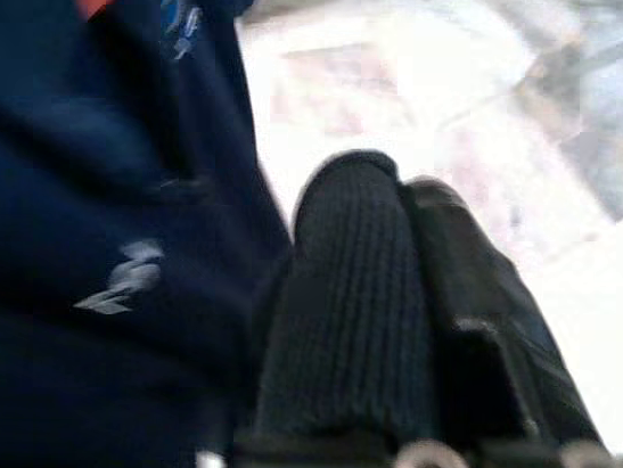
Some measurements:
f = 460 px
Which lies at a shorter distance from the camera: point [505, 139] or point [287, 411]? Point [287, 411].
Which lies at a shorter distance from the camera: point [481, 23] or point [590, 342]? Point [590, 342].
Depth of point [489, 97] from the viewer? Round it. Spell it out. Ninety-two centimetres.
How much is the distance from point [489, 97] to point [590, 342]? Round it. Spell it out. Fifty centimetres.
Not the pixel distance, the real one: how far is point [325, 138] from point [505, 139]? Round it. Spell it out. Thirty-five centimetres.
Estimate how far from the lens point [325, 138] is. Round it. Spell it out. Ninety-four centimetres.
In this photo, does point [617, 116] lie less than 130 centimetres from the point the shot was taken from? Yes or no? Yes.
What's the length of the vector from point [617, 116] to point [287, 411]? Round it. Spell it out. One hundred centimetres.
